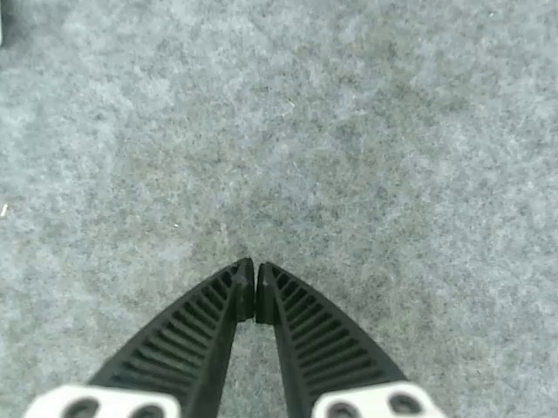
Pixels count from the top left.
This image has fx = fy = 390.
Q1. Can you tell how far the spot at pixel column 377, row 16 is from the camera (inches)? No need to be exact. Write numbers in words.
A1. Six inches.

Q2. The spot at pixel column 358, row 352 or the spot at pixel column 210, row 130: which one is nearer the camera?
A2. The spot at pixel column 358, row 352.

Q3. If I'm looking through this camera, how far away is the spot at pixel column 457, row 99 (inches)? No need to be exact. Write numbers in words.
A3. Six inches.

